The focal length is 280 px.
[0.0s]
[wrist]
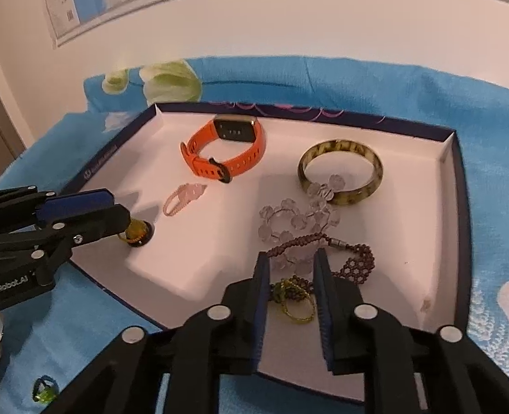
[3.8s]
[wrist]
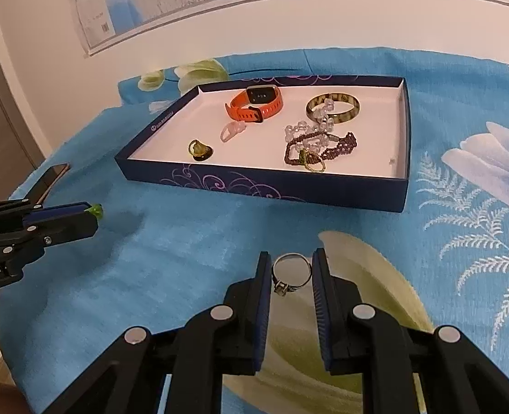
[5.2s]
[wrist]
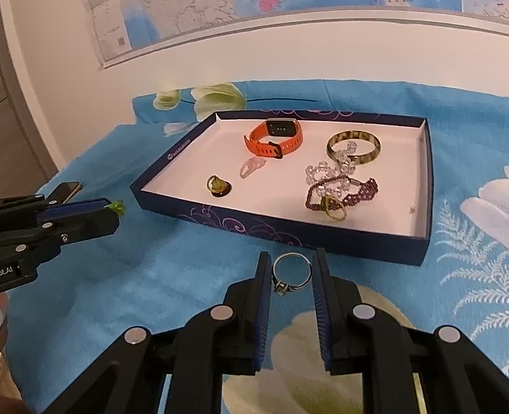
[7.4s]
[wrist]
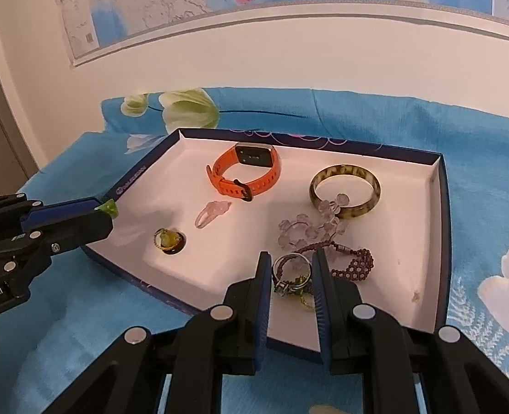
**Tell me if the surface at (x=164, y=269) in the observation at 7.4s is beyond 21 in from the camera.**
No.

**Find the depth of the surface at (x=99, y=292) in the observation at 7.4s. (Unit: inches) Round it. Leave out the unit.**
8

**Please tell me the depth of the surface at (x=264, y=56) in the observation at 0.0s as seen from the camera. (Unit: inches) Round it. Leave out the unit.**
11

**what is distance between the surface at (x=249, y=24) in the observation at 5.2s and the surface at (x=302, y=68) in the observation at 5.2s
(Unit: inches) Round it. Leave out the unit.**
5

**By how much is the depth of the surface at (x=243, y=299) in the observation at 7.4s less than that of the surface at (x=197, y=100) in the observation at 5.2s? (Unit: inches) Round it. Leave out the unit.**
16

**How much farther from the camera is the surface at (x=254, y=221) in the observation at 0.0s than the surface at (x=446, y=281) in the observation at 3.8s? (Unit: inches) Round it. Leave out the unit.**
2

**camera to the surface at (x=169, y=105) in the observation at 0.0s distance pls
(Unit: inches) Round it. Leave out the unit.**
11

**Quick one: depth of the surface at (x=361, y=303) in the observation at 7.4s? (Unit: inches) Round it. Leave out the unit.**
3

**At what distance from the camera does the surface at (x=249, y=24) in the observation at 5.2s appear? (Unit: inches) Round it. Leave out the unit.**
15

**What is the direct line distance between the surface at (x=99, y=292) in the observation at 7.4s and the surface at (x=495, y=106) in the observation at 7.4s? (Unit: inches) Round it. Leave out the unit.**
17

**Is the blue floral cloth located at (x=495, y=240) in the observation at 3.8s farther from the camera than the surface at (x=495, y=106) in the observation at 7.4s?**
No.

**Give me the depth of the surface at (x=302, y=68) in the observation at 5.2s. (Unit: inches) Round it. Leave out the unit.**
15

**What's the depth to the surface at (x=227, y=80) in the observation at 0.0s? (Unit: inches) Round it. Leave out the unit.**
12

